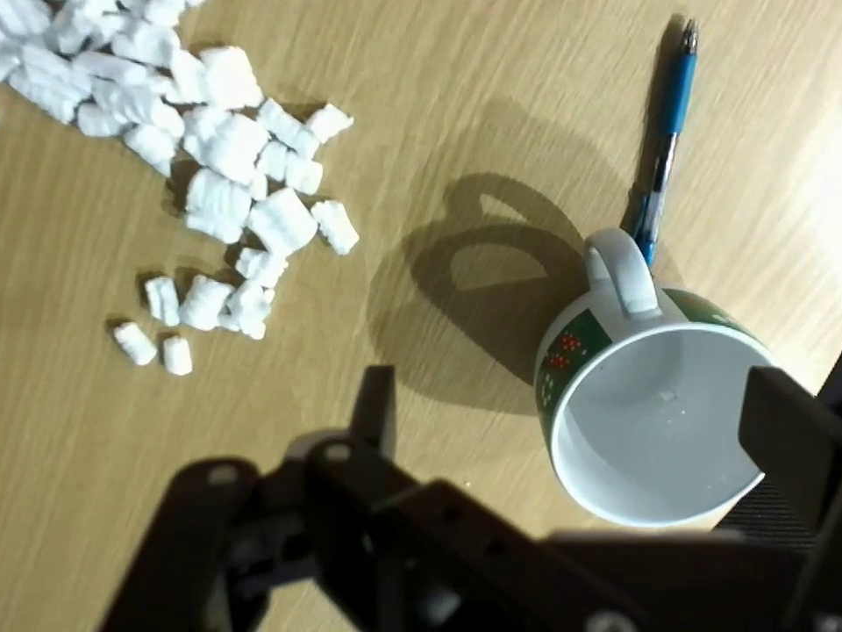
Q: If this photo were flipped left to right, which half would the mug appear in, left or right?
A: Left
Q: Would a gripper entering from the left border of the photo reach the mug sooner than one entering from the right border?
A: No
